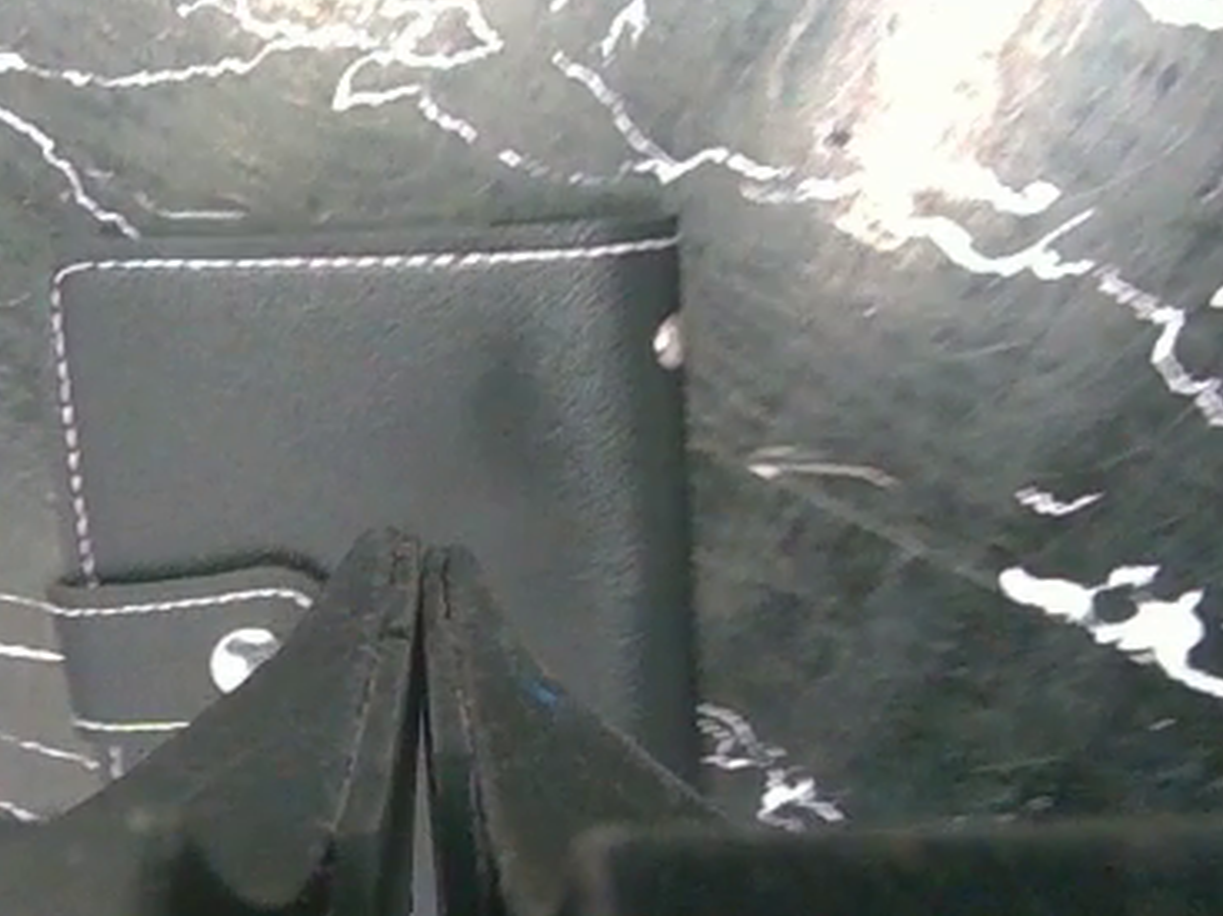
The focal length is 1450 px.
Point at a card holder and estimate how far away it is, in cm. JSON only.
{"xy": [384, 381], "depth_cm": 17.8}
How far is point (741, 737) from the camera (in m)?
0.198
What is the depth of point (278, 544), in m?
0.186
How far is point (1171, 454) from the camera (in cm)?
18.3
